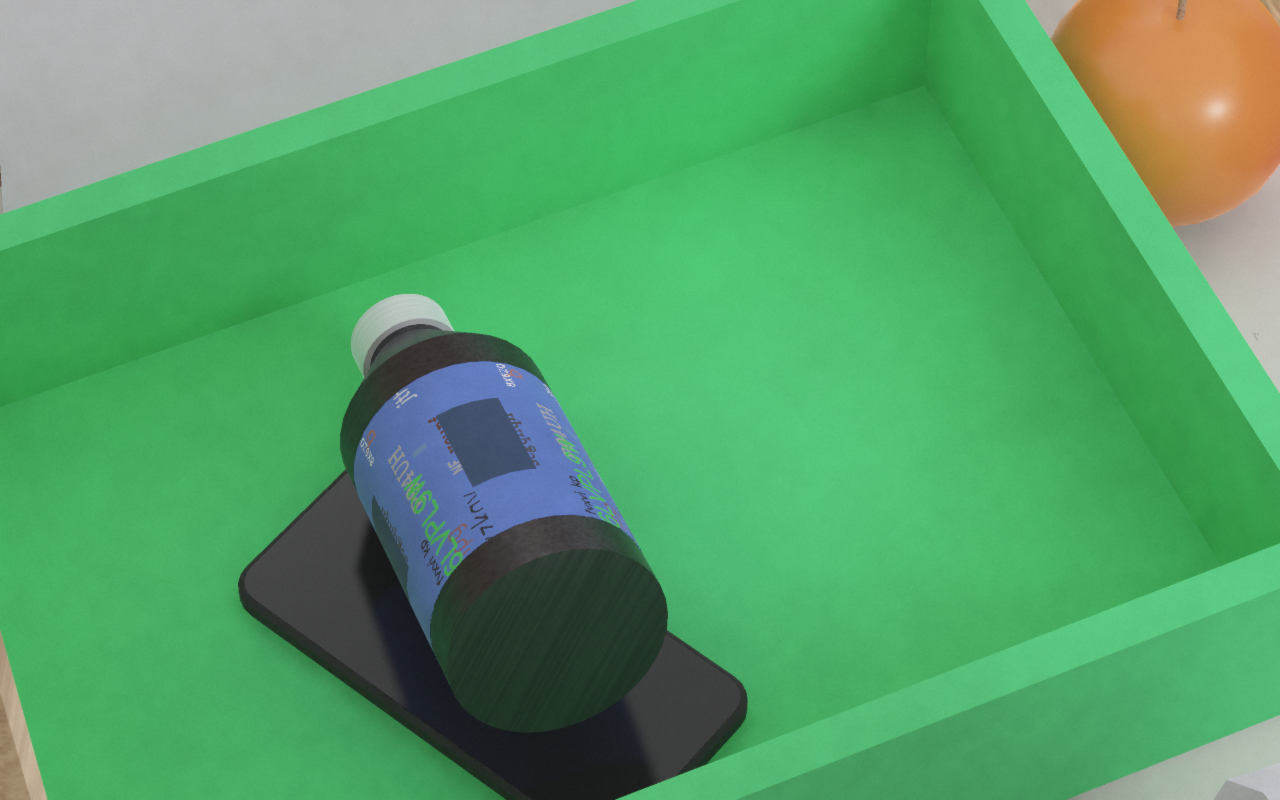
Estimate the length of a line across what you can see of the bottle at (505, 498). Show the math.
Physical size ≈ 6.1 cm
Edges: (389, 557), (588, 457)
Size in pixels = sqrt((588 - 389)^2 + (557 - 457)^2) = 223 px
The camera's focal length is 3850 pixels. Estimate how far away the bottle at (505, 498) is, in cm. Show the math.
Distance from the camera = focal length * physical size / size in pixels = 3850 * 6.1 / 223 = 105.3 cm
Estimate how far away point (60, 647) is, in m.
1.109
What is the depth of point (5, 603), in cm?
111.8
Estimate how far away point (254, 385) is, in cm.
116.2
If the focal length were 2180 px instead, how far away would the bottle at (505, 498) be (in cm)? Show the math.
Distance from the camera = focal length * physical size / size in pixels = 2180 * 6.1 / 223 = 59.6 cm
